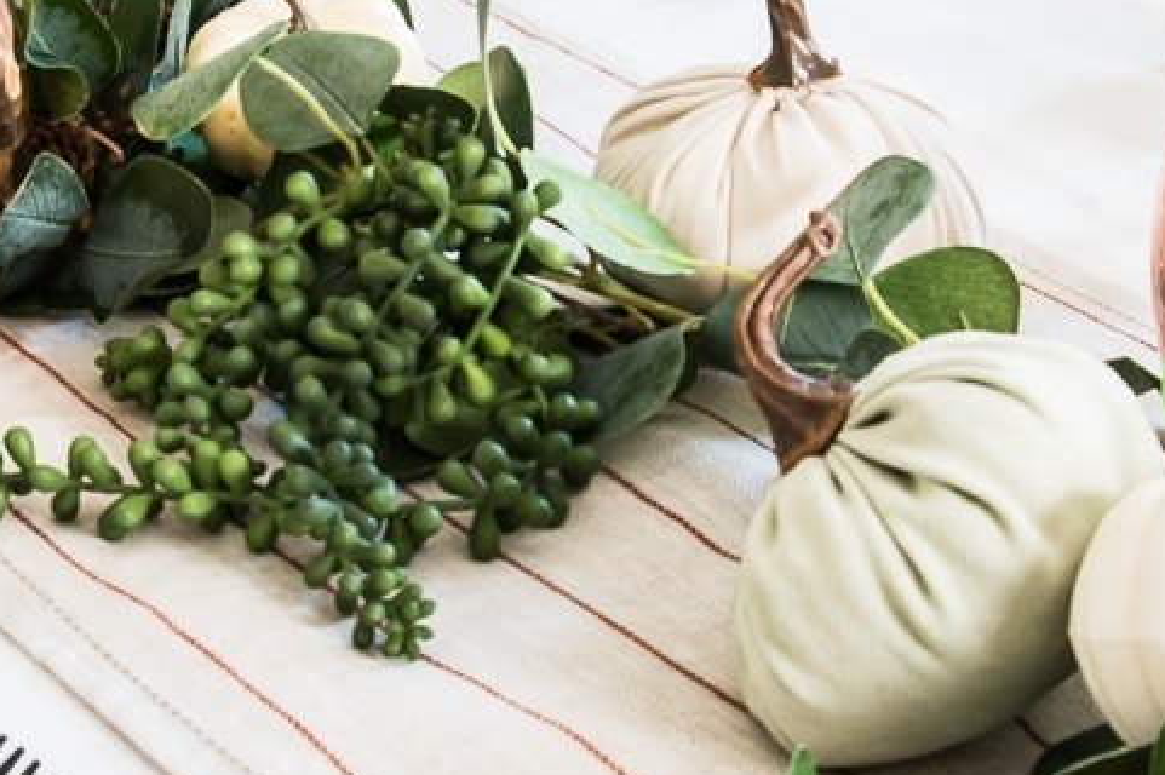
**Question:** Let me know the depth of the white velvet pumpkin at (919,534). I need it in cm. Digits only.
**Answer:** 104.1

**Question:** Is the spot at pixel (32,565) more distant from the camera than 200 centimetres? Return a boolean.
**Answer:** False

**Question:** camera to the spot at pixel (887,604) distance pls
I need it in cm. Digits only.
**Answer:** 104.7

**Question:** How far does the camera sit from the spot at pixel (320,640) (cm)? Digits only.
**Answer:** 115.8

**Question:** How far does the camera sit from the spot at pixel (904,572) (cm)? Digits only.
**Answer:** 104.5

**Question:** Length of the straight line joining the white velvet pumpkin at (919,534) and the spot at pixel (32,565) (cm)? Digits only.
**Answer:** 25.1

**Question:** how far apart the spot at pixel (320,640) and the spot at pixel (887,604)
I need it in cm. Digits only.
**Answer:** 16.5

